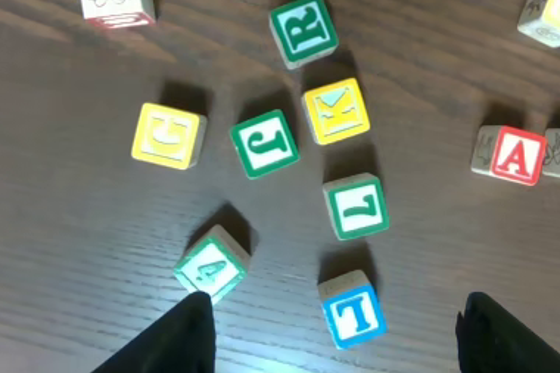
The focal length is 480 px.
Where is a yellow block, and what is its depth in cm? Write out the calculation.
Location: (338, 115)
Opposite edges: (310, 120), (362, 104)
Size in pixels = sqrt((362 - 310)**2 + (120 - 104)**2) = 54 px
True size ~ 3.0 cm
Depth = focal length * true size / size in pixels = 480 * 3.0 / 54 = 26.7 cm
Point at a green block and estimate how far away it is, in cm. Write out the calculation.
Location: (263, 137)
Opposite edges: (254, 118), (275, 170)
Size in pixels = sqrt((275 - 254)**2 + (170 - 118)**2) = 56 px
True size ~ 3.0 cm
Depth = focal length * true size / size in pixels = 480 * 3.0 / 56 = 25.7 cm
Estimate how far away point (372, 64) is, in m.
0.292
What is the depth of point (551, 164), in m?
0.296
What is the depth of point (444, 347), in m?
0.305
